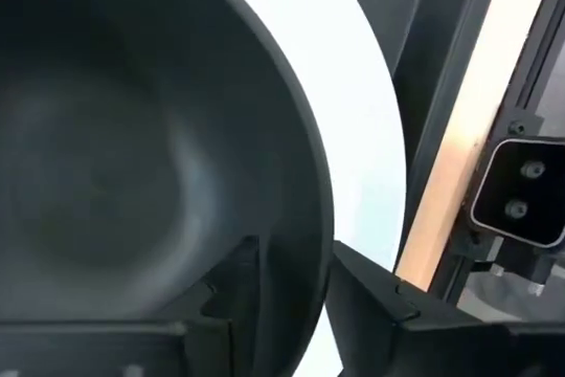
Determine whether the bowl located at <81, 178> is within 170 millimetres of the end-effector fingertips. Return a boolean.
True
